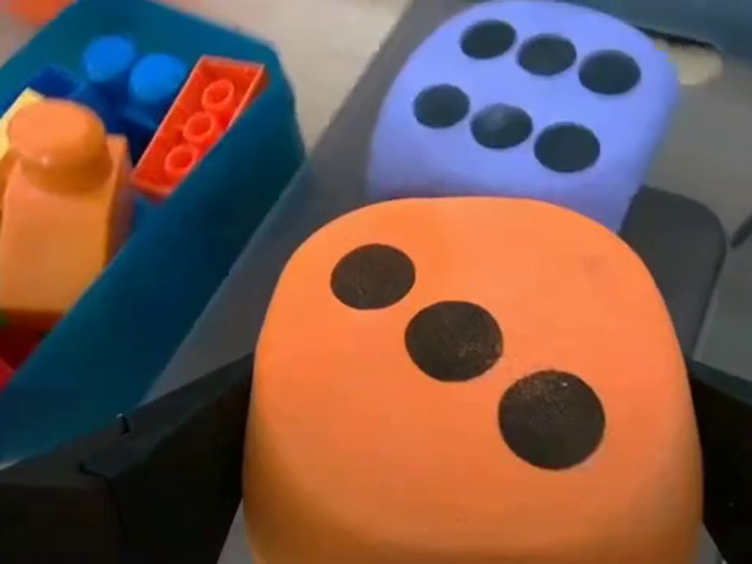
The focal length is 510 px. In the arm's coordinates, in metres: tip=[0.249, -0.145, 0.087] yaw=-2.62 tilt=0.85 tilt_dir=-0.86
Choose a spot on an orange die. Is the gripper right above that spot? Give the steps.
Orange die: at (467, 409)
Where the gripper would land: (455, 371)
Offset right in the image ≈ 0.005 m
Offset up in the image ≈ -0.014 m
Image right, in the arm's axes = (cos(yaw), sin(yaw)) = (cos(-2.62), sin(-2.62)) = (-0.867, -0.498)
Image up, in the arm's axes = (-sin(yaw), cos(yaw)) = (0.498, -0.867)
Move = offset right · image right + offset up · image up = 0.005 · (-0.867, -0.498) + (-0.014) · (0.498, -0.867) = (-0.011, 0.010) m
Target = tip + move = (0.249, -0.145) + (-0.011, 0.010) = (0.238, -0.135) m
Distance to move = √((-0.011)² + 0.010²) = 0.015 m
Lined up (within 0.02 m)? 0.015 < 0.02, so yes
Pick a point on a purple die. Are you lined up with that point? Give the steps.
Purple die: at (522, 110)
Where the gripper would land: (455, 371)
Offset right in the image ≈ 0.021 m
Offset up in the image ≈ 0.075 m
Image right, in the arm's axes = (cos(yaw), sin(yaw)) = (cos(-2.62), sin(-2.62)) = (-0.867, -0.498)
Image up, in the arm's axes = (-sin(yaw), cos(yaw)) = (0.498, -0.867)
Move = offset right · image right + offset up · image up = 0.021 · (-0.867, -0.498) + 0.075 · (0.498, -0.867) = (0.019, -0.075) m
Target = tip + move = (0.249, -0.145) + (0.019, -0.075) = (0.268, -0.220) m
Distance to move = √(0.019² + (-0.075)²) = 0.077 m
Lined up (within 0.02 m)? 0.077 ≥ 0.02, so no
